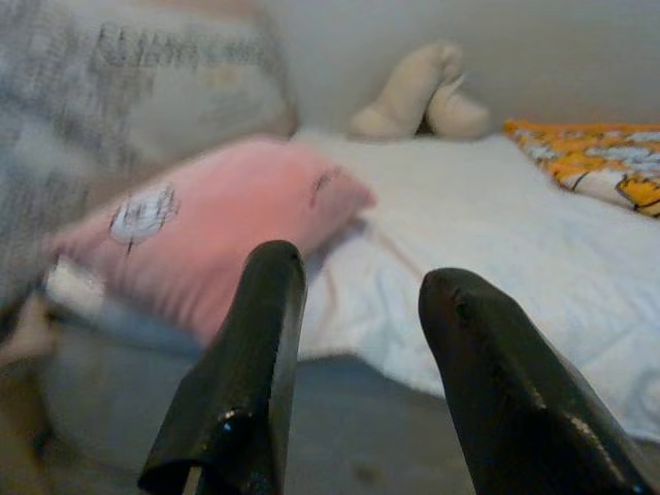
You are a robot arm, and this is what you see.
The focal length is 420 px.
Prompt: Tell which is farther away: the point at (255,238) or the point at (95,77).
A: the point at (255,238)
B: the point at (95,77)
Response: B: the point at (95,77)

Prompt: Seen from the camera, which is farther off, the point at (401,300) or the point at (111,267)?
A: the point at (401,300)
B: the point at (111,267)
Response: A: the point at (401,300)

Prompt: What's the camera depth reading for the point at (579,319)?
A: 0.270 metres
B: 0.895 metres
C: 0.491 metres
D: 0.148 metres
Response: C: 0.491 metres

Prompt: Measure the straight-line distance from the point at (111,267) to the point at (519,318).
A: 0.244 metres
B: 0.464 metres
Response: B: 0.464 metres

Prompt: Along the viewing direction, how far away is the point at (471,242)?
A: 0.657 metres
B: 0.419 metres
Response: A: 0.657 metres

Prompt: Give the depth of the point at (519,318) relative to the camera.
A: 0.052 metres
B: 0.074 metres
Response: B: 0.074 metres

